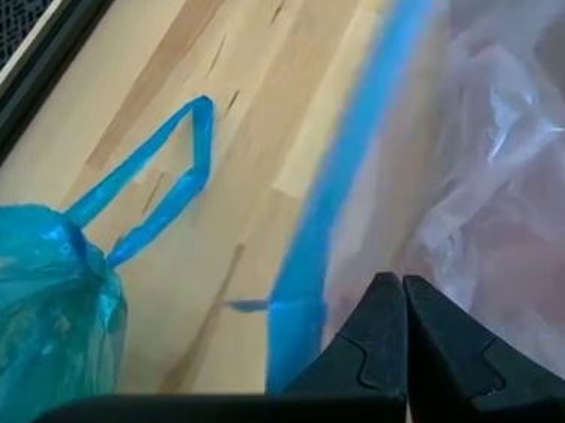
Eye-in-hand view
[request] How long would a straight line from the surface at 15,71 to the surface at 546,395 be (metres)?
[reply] 0.417 metres
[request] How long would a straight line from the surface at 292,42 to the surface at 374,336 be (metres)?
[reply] 0.369 metres
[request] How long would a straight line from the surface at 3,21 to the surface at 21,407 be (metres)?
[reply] 0.599 metres
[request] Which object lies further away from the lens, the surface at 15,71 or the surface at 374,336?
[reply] the surface at 15,71
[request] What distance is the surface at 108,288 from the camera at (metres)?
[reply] 0.257 metres
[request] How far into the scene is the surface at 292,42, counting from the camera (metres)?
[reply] 0.405 metres
